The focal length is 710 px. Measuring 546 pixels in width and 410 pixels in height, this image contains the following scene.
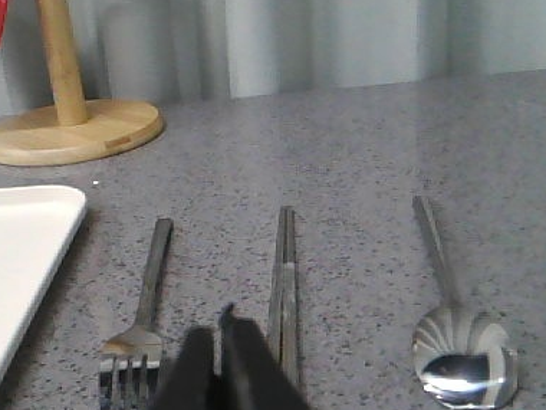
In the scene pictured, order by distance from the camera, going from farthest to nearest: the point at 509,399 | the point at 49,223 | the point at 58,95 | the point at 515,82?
the point at 515,82, the point at 58,95, the point at 49,223, the point at 509,399

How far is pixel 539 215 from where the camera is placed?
1.296 feet

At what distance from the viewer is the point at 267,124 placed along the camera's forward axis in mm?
577

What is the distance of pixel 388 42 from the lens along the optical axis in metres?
0.657

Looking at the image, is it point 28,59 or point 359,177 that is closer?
point 359,177

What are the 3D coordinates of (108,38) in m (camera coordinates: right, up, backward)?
(-0.151, 0.154, -0.638)

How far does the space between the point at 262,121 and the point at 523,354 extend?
33.9cm

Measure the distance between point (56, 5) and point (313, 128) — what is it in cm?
22.1

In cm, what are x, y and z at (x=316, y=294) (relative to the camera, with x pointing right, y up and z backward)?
(2.0, -4.1, -33.2)

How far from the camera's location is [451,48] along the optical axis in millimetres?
672

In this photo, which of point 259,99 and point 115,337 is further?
point 259,99

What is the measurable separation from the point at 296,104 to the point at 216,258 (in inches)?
11.25

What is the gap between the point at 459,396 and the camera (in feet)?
0.851

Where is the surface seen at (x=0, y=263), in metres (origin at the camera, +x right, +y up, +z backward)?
(-0.147, -0.032, -0.373)

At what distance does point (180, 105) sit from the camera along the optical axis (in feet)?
2.112

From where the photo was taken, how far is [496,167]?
46.1cm

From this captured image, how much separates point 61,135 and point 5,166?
0.160ft

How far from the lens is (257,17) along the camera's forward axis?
631 millimetres

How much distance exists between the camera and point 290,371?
0.276 m

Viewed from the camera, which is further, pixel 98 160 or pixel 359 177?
pixel 98 160

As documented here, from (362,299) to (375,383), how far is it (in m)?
0.059

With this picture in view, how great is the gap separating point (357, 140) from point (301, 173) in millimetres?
74

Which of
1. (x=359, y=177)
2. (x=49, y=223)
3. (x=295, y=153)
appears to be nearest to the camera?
(x=49, y=223)
